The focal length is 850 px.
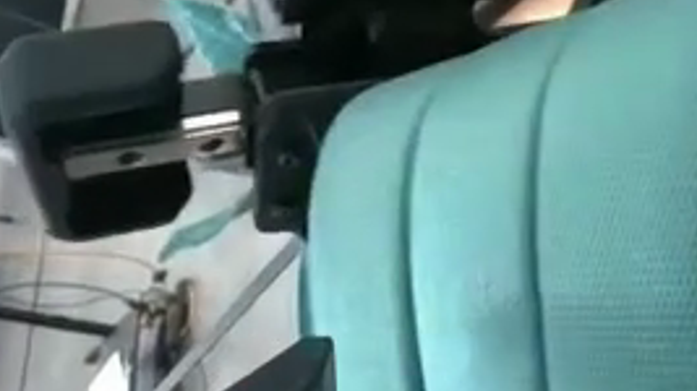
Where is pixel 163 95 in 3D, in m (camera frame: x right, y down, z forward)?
(-0.041, -0.022, 0.194)

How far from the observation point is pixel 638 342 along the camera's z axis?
0.285ft

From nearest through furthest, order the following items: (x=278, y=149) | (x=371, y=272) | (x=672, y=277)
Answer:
(x=672, y=277), (x=371, y=272), (x=278, y=149)

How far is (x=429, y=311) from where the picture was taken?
115 millimetres

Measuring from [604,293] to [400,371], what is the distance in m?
0.036

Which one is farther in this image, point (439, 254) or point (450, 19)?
point (450, 19)

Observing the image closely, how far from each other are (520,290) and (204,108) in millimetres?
121

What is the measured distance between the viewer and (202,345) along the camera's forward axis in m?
3.003

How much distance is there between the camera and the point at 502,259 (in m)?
0.105

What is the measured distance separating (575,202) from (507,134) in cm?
1.6

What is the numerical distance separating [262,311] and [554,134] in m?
2.596

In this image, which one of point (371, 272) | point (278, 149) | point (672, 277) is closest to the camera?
point (672, 277)

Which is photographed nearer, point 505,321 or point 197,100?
point 505,321

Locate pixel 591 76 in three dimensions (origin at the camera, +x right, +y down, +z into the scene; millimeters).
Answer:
(29, -14, 100)

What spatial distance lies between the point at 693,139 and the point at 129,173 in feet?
0.477

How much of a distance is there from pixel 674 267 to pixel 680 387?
0.012 meters

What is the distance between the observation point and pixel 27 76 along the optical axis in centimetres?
19.0

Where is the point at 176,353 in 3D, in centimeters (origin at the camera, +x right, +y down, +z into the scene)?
(-62.7, 58.4, 316.4)

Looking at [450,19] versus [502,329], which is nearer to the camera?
[502,329]

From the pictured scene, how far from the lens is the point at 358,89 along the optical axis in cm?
20.0

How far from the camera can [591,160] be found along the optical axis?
9.6cm

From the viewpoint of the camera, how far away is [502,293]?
0.104m

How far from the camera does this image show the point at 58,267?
3.870 metres
